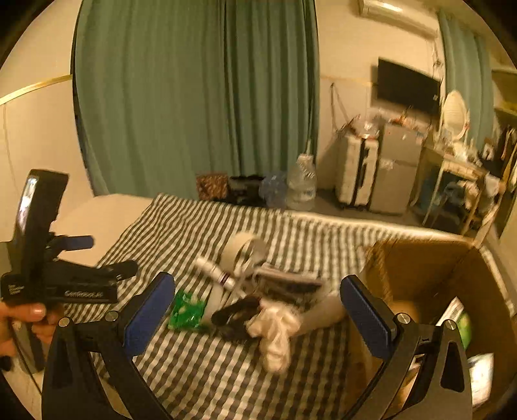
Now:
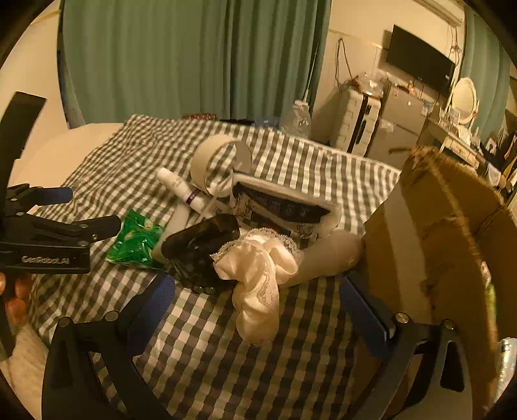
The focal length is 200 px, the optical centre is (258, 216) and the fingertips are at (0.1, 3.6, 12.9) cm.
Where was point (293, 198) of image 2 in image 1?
[296, 281]
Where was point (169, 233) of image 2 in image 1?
[213, 308]
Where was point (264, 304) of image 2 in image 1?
[279, 349]
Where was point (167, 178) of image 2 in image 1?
[204, 266]
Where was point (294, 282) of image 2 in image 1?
[300, 333]
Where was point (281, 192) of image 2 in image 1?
[288, 278]
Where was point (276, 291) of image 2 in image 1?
[287, 341]
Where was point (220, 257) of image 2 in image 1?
[250, 324]
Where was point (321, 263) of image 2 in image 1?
[317, 320]
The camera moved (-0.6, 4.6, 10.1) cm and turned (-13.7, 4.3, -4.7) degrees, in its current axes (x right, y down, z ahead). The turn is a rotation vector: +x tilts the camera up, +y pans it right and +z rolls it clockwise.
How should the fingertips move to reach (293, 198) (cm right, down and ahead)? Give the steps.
Match in image 1: (296, 281)
Lens distortion: too large to triangulate
Estimated depth: about 19.4 cm
Right of the camera = (x - centre x) * depth / focal length = (293 - 258) * 19.4 / 200 = 3.4 cm
Down from the camera = (y - centre y) * depth / focal length = (198 - 216) * 19.4 / 200 = -1.7 cm
From the fingertips = (right, down, depth) - fingertips = (3.4, -1.7, 19.4) - (0.1, 3.6, 12.9) = (3.3, -5.3, 6.5) cm
Between the fingers? no
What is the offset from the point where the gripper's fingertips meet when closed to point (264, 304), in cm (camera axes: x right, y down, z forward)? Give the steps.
Match in image 1: (279, 349)
Lens distortion: too large to triangulate
Estimated depth: about 13.7 cm
Right of the camera: about 0.4 cm
Down from the camera: about 6.5 cm
From the fingertips = (right, down, depth) - fingertips = (0.4, 6.5, 13.7) - (0.1, 3.6, 12.9) = (0.3, 2.9, 0.8) cm
Between the fingers? no
